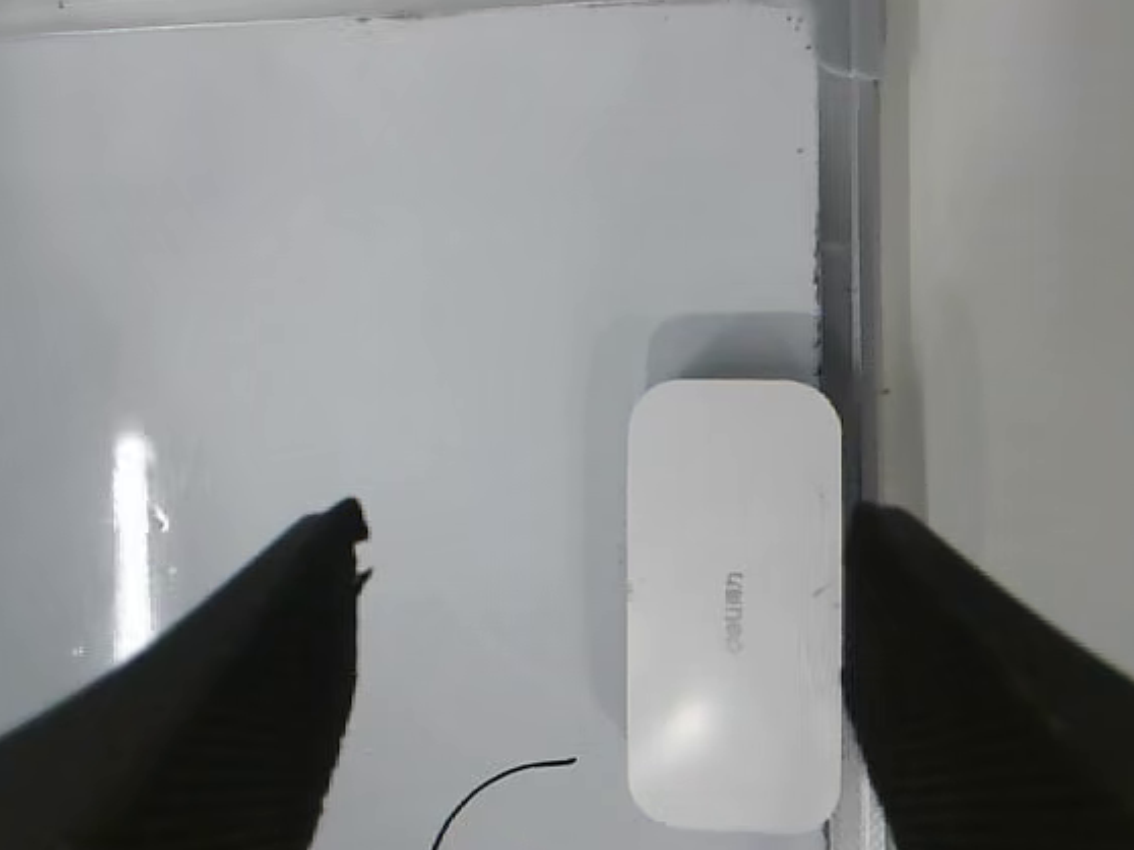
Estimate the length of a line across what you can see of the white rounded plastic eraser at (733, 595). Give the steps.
Physical size ≈ 13.2 cm
Opposite edges: (733, 381), (733, 830)
Apparent size = 830 - 381 = 449 px
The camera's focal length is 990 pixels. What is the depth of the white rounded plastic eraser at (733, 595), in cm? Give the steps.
Distance = focal length × physical size / apparent size = 990 × 13.2 / 449 = 29.1 cm
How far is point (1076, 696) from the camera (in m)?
0.078
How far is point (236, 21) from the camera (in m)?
0.326
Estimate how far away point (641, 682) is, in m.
0.295
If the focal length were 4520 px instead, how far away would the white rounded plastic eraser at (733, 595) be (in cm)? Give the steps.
Distance = focal length × physical size / apparent size = 4520 × 13.2 / 449 = 132.9 cm
